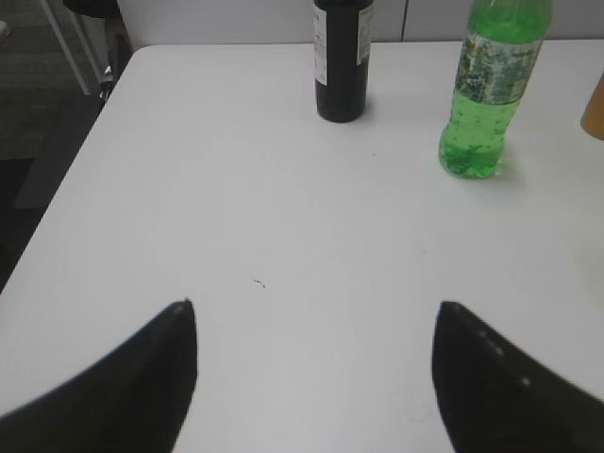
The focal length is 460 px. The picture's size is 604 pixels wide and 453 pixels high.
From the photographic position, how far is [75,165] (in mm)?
473

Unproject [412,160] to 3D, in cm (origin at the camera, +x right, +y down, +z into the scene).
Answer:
(11.2, -5.5, 48.1)

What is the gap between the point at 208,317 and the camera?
35.6cm

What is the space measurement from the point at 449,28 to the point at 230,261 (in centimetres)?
46.0

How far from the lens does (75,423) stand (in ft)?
0.22

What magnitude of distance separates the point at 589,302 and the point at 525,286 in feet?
0.16

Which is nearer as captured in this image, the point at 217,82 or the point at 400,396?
the point at 400,396

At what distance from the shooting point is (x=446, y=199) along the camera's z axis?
44.3 centimetres

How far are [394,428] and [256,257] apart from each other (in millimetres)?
171

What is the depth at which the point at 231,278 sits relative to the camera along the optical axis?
1.249ft

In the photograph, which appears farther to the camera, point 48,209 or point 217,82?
point 217,82

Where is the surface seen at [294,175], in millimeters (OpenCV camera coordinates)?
(-10, -39, 465)

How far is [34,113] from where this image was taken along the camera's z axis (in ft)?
5.68

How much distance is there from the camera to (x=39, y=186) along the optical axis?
53.3 centimetres

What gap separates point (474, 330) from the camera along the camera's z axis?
0.10m

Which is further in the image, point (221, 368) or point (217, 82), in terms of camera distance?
point (217, 82)

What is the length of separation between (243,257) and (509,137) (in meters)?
0.32

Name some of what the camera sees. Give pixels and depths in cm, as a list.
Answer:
- table [236,189]: 45.1 cm
